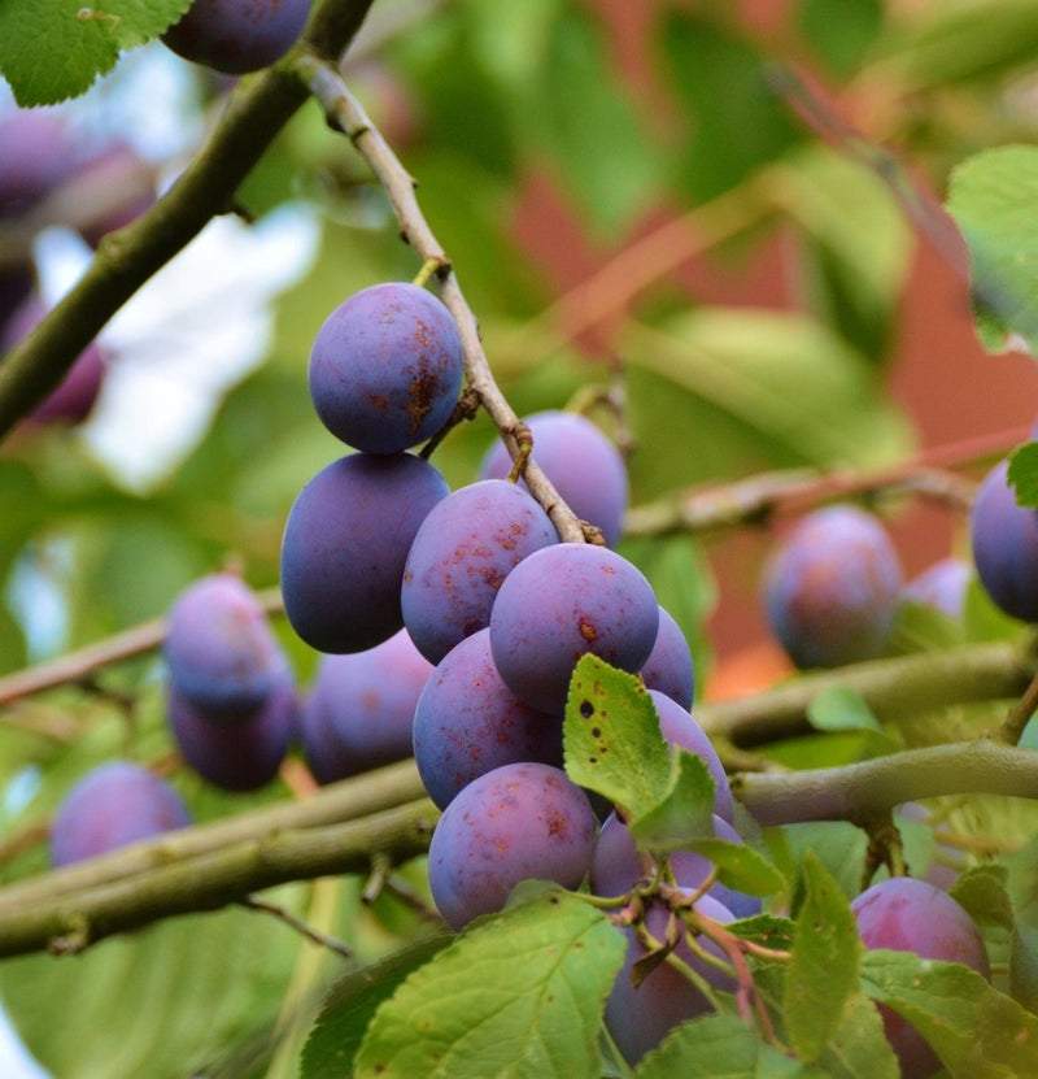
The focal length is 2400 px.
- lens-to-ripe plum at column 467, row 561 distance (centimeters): 53.9
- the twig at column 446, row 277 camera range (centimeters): 58.0
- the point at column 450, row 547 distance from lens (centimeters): 54.3
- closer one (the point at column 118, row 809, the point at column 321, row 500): point at column 321, row 500
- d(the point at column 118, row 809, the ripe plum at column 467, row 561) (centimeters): 34.7
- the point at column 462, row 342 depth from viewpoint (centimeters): 56.7
